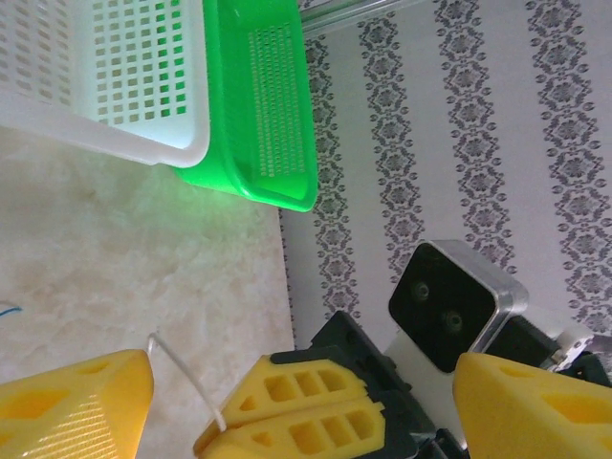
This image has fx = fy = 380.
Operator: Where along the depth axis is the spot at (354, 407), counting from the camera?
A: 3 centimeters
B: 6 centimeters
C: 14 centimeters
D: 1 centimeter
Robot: C
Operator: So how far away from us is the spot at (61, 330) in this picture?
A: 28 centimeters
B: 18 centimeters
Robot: A
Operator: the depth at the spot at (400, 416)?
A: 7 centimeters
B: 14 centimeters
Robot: B
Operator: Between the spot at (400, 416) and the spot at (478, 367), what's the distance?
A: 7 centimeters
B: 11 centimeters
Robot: A
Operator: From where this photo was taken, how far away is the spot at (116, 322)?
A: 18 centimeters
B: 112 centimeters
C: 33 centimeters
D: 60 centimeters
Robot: C
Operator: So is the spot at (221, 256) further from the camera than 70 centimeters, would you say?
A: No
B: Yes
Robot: A
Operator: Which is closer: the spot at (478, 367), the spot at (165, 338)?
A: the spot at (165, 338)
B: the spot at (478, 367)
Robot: B
